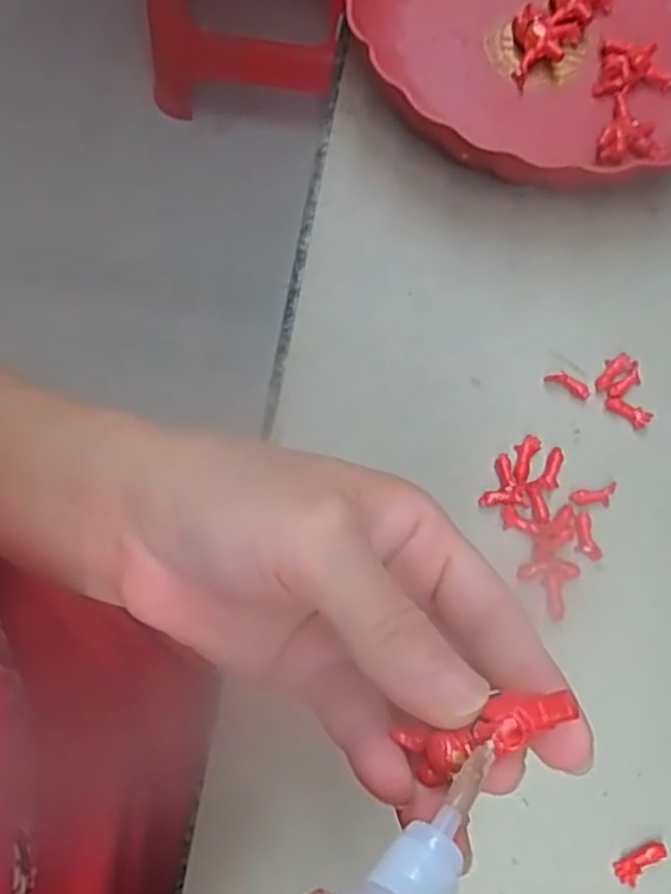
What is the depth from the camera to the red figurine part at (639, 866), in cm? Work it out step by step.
Opposite edges: (618, 881), (662, 841)
Physical span across the view: about 2.5 cm
Apparent span = sqrt((662 - 618)^2 + (881 - 841)^2) = 59 px
Focal length: about 760 px
Depth = focal length * physical span / apparent span = 760 * 2.5 / 59 = 32.2 cm
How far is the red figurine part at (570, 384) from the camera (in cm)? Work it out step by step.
Opposite edges: (546, 374), (590, 396)
Physical span across the view: about 2.5 cm
Apparent span = sqrt((590 - 546)^2 + (396 - 374)^2) = 49 px
Depth = focal length * physical span / apparent span = 760 * 2.5 / 49 = 38.8 cm
